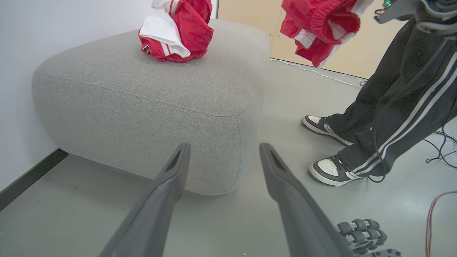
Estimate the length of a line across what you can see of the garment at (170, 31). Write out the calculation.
Physical span ≈ 15.3 cm
Endpoints: (139, 31), (212, 31)
Span in the image = 212 − 139 = 73 px
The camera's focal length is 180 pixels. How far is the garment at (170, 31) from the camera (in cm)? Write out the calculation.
Distance from the camera = focal length × physical span / span in the image = 180 × 15.3 / 73 = 37.7 cm
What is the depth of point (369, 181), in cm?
68.9
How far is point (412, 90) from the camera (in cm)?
42.8
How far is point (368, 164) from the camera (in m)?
0.59
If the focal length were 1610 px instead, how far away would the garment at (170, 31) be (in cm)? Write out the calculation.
Distance from the camera = focal length × physical span / span in the image = 1610 × 15.3 / 73 = 337.4 cm
